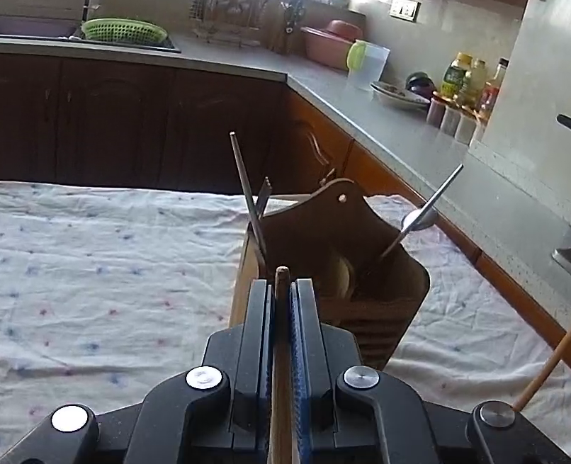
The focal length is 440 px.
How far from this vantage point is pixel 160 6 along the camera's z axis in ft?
4.995

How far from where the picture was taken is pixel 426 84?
1444 mm

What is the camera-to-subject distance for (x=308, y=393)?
0.074 meters

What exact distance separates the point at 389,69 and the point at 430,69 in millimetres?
264

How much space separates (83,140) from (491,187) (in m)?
1.148

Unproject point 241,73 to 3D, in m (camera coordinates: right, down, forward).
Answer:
(-0.139, -0.494, 1.305)

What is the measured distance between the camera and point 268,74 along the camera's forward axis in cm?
133.6

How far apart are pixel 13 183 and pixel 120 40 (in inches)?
34.34

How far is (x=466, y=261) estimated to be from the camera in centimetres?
68.1

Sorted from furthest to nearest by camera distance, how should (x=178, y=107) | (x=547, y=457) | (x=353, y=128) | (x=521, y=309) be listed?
(x=178, y=107) → (x=353, y=128) → (x=521, y=309) → (x=547, y=457)

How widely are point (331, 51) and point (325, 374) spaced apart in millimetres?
1743

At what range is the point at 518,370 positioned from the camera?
47.1 centimetres

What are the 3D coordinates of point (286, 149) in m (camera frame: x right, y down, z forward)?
(0.004, -0.255, 1.353)

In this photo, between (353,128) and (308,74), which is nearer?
(353,128)

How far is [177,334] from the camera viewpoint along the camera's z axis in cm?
41.3

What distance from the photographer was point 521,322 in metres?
0.561

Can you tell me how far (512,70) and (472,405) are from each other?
0.867 meters

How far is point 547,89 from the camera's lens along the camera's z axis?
0.848 meters

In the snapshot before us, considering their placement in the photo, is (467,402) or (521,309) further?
(521,309)

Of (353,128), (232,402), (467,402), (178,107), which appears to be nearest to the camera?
(232,402)

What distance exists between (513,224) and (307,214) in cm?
54.4

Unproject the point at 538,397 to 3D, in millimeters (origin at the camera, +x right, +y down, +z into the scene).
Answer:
(298, 206, 434)

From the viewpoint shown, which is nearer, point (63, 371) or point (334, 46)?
point (63, 371)
